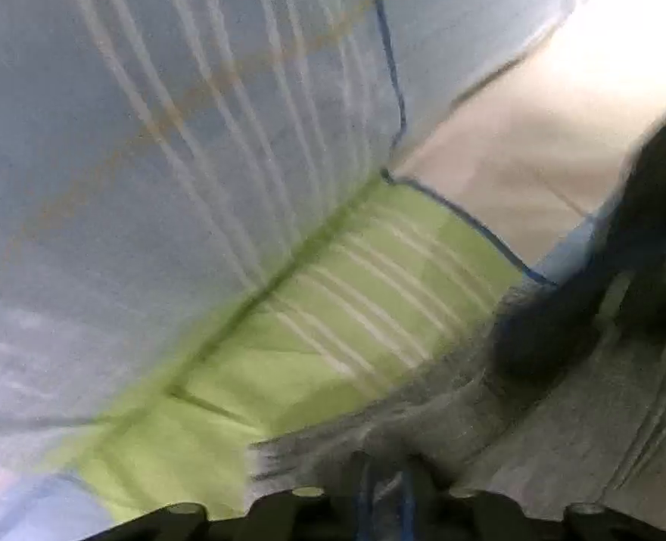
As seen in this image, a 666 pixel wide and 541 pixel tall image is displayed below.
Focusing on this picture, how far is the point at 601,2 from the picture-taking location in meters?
0.263

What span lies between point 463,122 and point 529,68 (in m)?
0.051

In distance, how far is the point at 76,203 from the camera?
126mm

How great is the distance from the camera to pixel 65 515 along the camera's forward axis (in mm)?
167

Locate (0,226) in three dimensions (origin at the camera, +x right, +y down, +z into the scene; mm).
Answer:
(-76, -12, 113)

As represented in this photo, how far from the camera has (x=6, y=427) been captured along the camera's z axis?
14.0 centimetres

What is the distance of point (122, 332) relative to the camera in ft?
0.516

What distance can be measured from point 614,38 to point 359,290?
19.2 centimetres

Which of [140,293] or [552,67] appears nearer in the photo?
[140,293]

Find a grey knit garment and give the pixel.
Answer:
(652, 471)

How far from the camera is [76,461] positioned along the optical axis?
173 mm

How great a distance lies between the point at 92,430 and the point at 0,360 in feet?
0.169

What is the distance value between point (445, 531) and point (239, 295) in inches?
4.57

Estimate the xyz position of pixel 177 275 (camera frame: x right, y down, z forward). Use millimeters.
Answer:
(-46, 1, 163)

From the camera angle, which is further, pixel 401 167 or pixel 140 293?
pixel 401 167

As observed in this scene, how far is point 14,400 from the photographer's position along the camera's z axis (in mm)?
139

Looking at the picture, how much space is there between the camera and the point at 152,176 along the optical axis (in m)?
0.139
